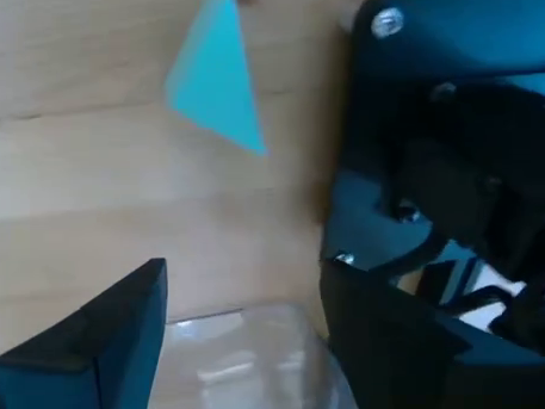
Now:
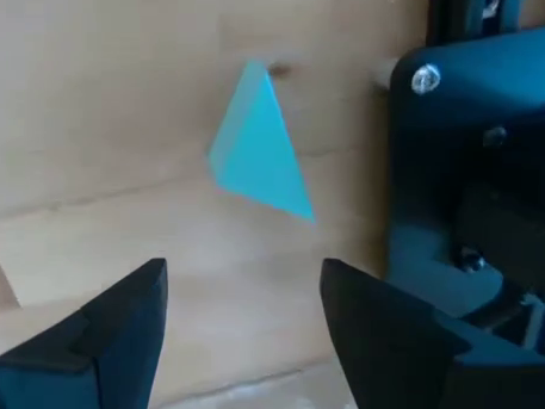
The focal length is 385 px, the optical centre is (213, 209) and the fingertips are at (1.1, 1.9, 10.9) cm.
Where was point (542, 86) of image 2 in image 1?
[493, 46]
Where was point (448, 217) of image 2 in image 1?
[392, 168]
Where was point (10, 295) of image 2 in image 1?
out of view
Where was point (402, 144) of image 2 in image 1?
[357, 89]
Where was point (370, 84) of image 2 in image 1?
[333, 24]
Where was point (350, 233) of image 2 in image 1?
[298, 177]
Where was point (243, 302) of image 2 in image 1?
[192, 239]
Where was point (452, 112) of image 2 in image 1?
[408, 62]
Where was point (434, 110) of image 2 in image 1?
[391, 57]
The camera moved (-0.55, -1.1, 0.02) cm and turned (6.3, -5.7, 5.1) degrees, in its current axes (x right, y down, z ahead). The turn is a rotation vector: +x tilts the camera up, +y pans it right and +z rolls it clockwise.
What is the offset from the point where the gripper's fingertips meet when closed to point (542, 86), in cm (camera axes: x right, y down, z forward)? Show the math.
Match in image 1: (493, 46)
Lens distortion: small
With the camera's turn undone = (493, 46) rotated by (-6.3, 5.7, -5.1) degrees = (527, 57)
Shift in y = 57 - 86 = -29 px
Pixels from centre = 57 - 209 = -152 px
Depth = (focal length * move down - pixels from centre * move ahead) / shift = (385 * (-1.1) - (-152) * 0.02) / (-29) = (-423.5 - (-3.04)) / (-29) = -420.46 / (-29) = 14.5 cm
Right of the camera ≈ 12.6 cm
Down from the camera ≈ -4.7 cm
Offset = (right, down, depth) - fingertips = (12.6, -4.7, 14.5) - (1.1, 1.9, 10.9) = (11.5, -6.6, 3.6) cm
Would closing now pinch that exact spot? no
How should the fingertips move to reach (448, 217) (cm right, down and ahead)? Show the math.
Match in image 1: (392, 168)
Lens distortion: small
With the camera's turn undone = (392, 168) rotated by (-6.3, 5.7, -5.1) degrees = (437, 191)
Shift in y = 191 - 217 = -26 px
Pixels from centre = 191 - 209 = -18 px
Depth = (focal length * move down - pixels from centre * move ahead) / shift = (385 * (-1.1) - (-18) * 0.02) / (-26) = (-423.5 - (-0.36)) / (-26) = -423.14 / (-26) = 16.3 cm
Right of the camera ≈ 10.1 cm
Down from the camera ≈ 0.4 cm
Offset = (right, down, depth) - fingertips = (10.1, 0.4, 16.3) - (1.1, 1.9, 10.9) = (9.0, -1.5, 5.4) cm
Would closing now pinch that exact spot? no
